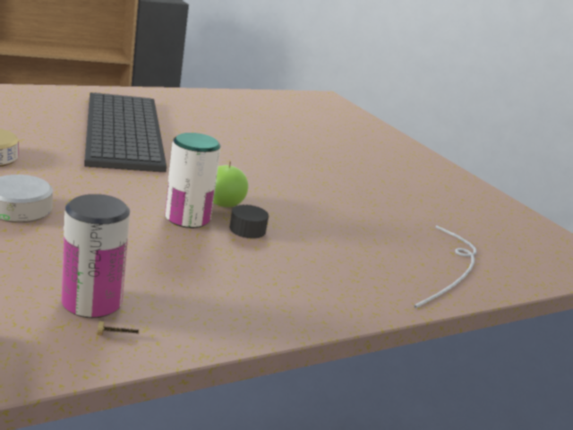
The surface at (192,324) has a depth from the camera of 77cm.
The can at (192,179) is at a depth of 94cm.
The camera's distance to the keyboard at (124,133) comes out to 122cm.
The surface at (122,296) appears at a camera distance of 77cm.
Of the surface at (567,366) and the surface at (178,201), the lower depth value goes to the surface at (178,201).
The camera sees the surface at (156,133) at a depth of 125cm.
